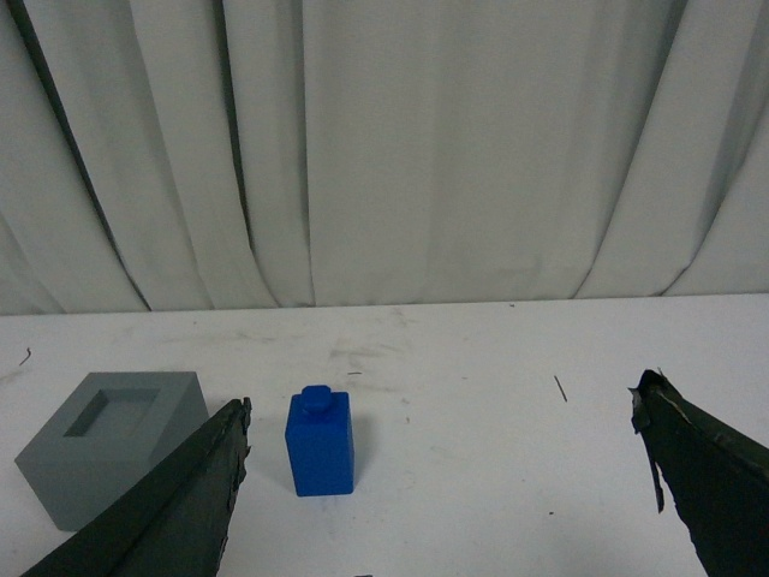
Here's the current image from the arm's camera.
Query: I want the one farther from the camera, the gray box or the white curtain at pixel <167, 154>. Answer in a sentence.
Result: The white curtain is further.
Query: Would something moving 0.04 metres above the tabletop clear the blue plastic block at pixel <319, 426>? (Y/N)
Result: N
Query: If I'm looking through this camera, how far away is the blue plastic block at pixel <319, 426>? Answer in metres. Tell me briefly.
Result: 0.346 metres from the camera.
